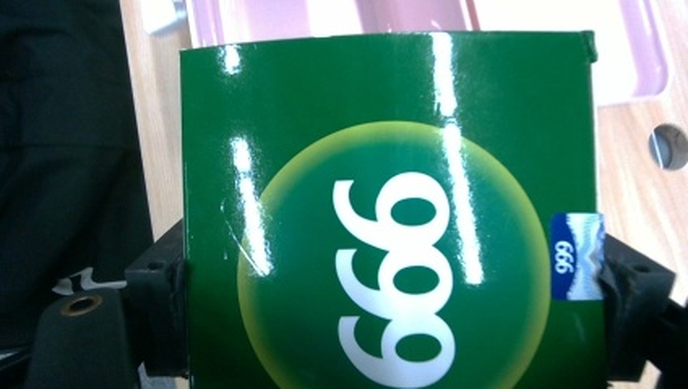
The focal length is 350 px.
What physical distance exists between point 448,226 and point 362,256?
0.017 metres

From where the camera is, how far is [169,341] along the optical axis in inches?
2.68

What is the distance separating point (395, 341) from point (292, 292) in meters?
0.022

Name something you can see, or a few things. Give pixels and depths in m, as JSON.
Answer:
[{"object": "green box", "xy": [390, 219], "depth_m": 0.067}]

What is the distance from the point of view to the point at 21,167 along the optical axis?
27.8 centimetres

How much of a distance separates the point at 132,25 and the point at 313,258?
331 millimetres

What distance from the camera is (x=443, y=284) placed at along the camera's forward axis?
67 millimetres

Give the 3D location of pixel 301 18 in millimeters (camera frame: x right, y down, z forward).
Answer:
(-39, -161, 322)

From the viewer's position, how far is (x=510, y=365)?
0.220ft

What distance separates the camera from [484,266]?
67 millimetres

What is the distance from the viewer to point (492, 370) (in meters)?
0.067

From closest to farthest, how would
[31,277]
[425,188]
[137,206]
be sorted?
[425,188]
[31,277]
[137,206]

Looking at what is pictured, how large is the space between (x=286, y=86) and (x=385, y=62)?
1.9 cm

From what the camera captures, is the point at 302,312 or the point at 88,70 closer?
the point at 302,312

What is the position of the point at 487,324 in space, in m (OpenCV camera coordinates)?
(0.027, 0.025, 0.067)

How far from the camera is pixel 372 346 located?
0.067 metres

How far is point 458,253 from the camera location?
67 mm

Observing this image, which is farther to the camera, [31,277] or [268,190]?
[31,277]
